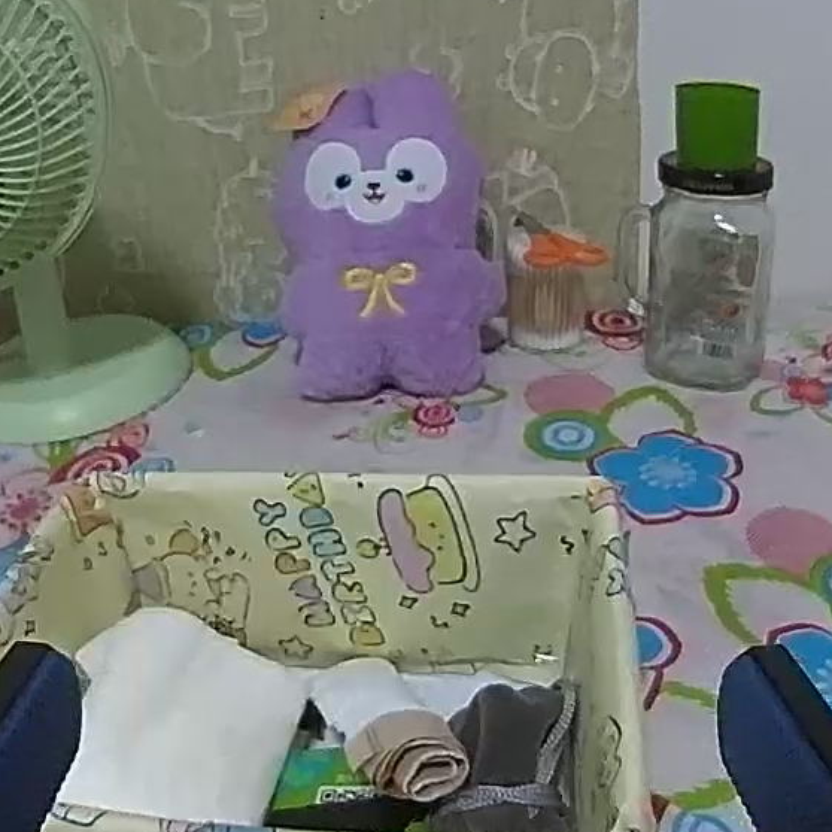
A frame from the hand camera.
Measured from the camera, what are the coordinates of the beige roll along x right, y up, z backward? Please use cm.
(0.4, -10.1, -24.3)
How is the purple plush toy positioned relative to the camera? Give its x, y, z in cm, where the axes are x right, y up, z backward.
(-0.4, 10.3, -55.2)
